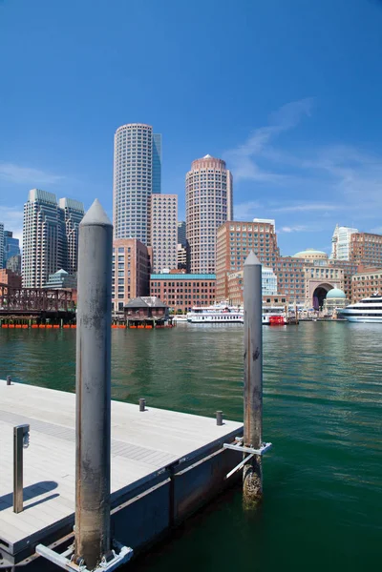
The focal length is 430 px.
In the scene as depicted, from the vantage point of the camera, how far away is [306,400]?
25.5m

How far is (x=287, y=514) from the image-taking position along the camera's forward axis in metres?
11.8

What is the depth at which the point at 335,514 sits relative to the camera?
11.9m

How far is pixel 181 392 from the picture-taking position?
28.4 metres

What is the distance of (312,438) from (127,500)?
1157 centimetres

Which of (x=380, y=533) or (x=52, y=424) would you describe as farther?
(x=52, y=424)

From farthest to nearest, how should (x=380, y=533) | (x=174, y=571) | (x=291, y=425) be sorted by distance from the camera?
(x=291, y=425) → (x=380, y=533) → (x=174, y=571)

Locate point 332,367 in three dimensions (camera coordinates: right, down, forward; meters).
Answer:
(13.07, 7.53, 40.03)

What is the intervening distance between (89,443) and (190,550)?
465 centimetres

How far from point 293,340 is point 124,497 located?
70837 mm

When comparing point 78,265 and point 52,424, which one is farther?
point 52,424

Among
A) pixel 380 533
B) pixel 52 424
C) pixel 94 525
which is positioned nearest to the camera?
pixel 94 525

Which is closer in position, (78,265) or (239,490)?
(78,265)

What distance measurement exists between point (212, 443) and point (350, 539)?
407 centimetres

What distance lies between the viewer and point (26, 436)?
859cm

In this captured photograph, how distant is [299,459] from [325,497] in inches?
115

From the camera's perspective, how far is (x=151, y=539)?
9.68 metres

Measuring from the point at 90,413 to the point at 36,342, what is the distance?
7089 centimetres

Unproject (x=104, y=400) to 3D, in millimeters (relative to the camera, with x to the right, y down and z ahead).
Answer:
(-1453, 1935, 7305)

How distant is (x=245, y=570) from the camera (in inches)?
370

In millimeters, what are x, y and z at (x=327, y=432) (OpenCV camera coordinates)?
(6016, 6481, 19203)

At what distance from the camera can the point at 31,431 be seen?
41.8 feet

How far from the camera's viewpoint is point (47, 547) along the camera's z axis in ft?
23.7
